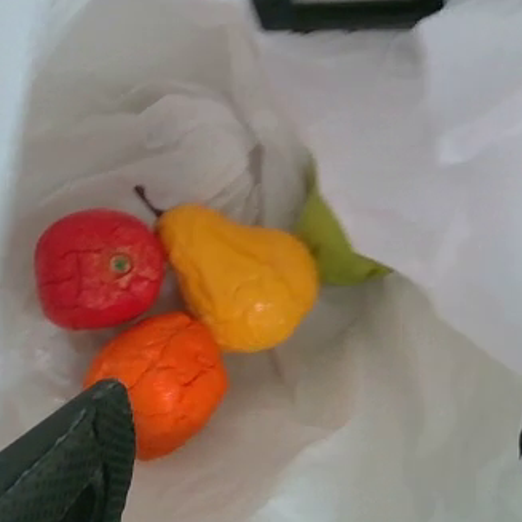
The side of the image the green fruit at column 328, row 246 must move toward to reach the wrinkled orange fruit at column 158, row 380 is the left.
The smooth yellow pear-shaped fruit at column 238, row 278 is offset from the wrinkled orange fruit at column 158, row 380, in the camera's directions, by 0.03 meters right, 0.04 meters up and 0.04 meters forward.
With the camera unmoved, the horizontal direction the round red fruit at column 99, row 270 must move in to be centred is right.
The green fruit at column 328, row 246 is the target; the vertical direction the wrinkled orange fruit at column 158, row 380 needs to travel in the image is up.
Vertical direction in the photo, the wrinkled orange fruit at column 158, row 380 to the round red fruit at column 99, row 270: up.
